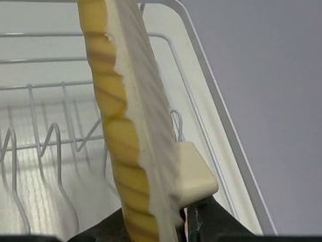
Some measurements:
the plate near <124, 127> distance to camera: 2.9 in
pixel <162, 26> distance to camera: 16.7 in
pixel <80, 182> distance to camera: 12.0 in
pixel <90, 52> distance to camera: 3.0 in
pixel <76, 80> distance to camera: 14.0 in
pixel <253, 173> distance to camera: 13.7 in
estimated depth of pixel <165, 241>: 2.9 in
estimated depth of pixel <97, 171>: 12.4 in
